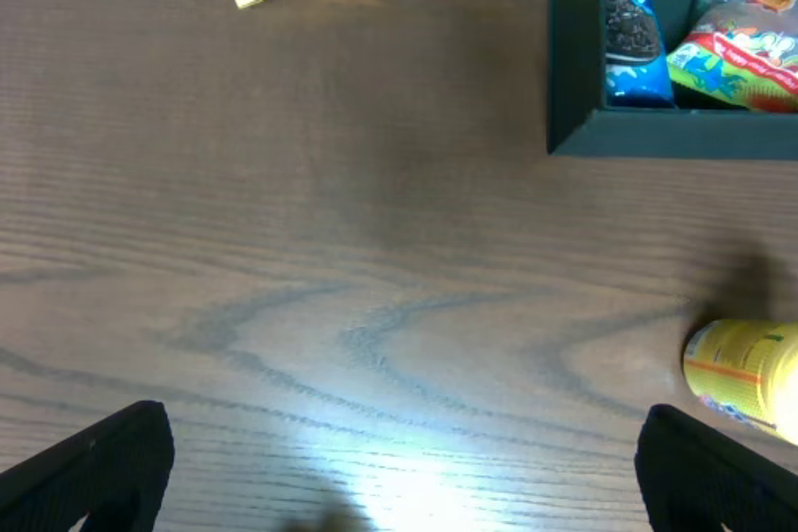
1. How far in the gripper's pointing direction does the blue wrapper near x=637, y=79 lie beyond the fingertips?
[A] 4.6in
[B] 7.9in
[B]
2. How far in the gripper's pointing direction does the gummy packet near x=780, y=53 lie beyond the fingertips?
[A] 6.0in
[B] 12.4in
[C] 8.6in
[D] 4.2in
[C]
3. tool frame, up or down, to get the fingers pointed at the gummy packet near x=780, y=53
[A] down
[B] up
[B]
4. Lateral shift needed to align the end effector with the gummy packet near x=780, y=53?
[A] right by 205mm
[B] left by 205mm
[A]
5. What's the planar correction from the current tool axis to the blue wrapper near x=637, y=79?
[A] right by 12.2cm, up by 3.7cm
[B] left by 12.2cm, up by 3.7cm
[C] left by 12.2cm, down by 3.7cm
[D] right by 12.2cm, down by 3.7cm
[A]
